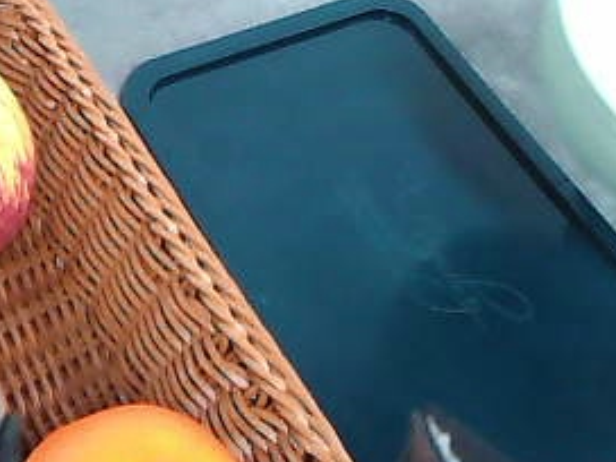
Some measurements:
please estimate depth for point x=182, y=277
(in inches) about 13.7 in
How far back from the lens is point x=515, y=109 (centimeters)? about 49.8 cm
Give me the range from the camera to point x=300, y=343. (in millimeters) about 400 mm
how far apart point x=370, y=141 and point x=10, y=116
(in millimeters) about 175 mm
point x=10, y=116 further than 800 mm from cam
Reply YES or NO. NO
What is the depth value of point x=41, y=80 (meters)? about 0.393 m
